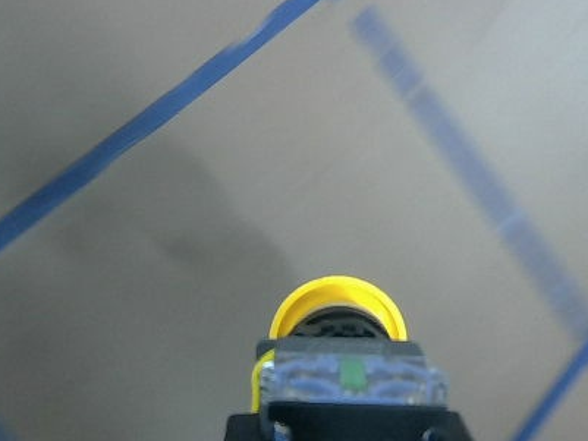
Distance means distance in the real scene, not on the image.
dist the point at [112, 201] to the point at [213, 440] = 0.10 m
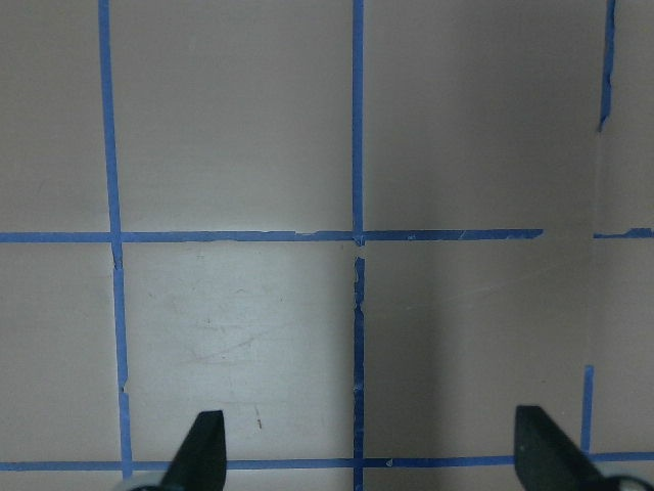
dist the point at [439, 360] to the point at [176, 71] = 0.39 m
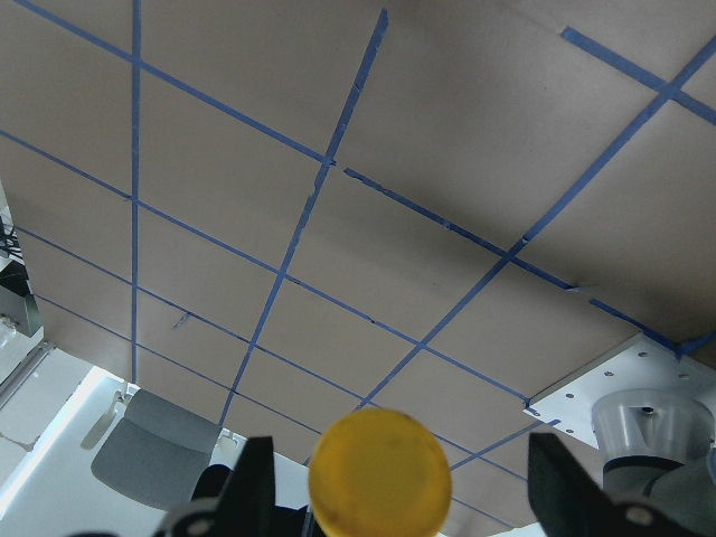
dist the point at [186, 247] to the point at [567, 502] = 0.76 m
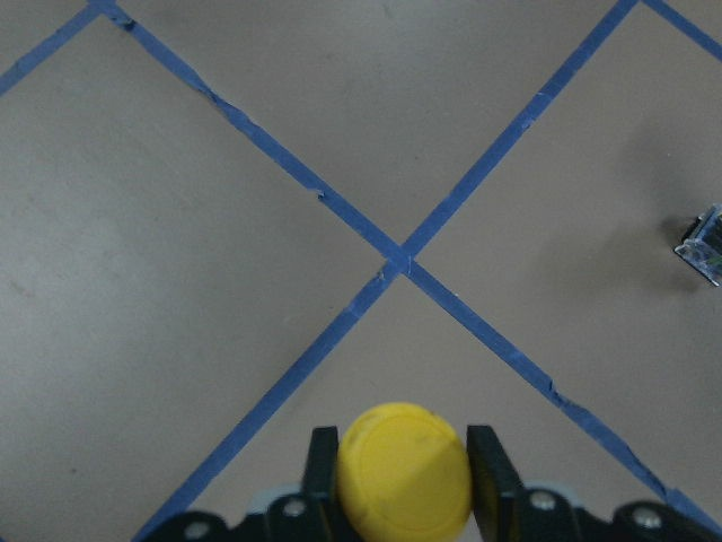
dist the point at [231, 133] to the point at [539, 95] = 0.19 m
